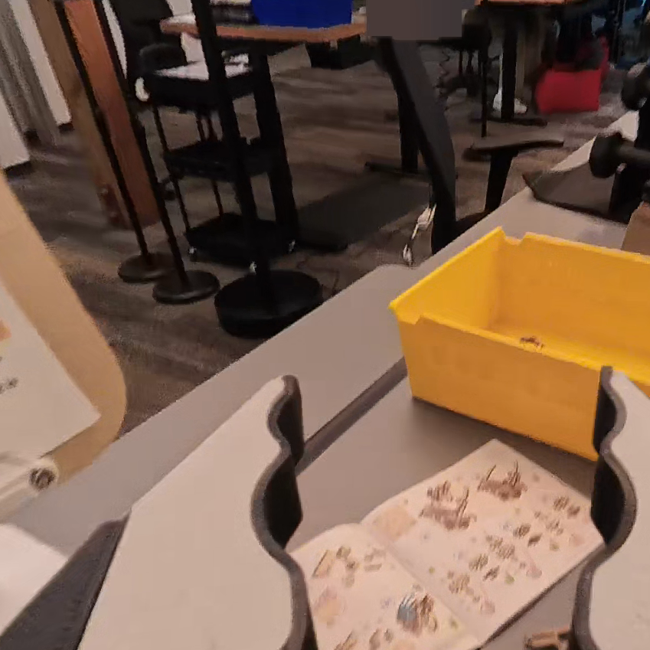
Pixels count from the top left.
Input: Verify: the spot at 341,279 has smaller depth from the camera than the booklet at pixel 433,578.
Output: no
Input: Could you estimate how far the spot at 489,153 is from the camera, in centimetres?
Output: approx. 167.0 centimetres
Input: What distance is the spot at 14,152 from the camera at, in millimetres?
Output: approx. 4179 millimetres
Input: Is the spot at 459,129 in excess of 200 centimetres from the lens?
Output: yes
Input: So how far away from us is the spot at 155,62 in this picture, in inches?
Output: approx. 102.7 inches
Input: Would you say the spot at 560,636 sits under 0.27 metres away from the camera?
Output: no
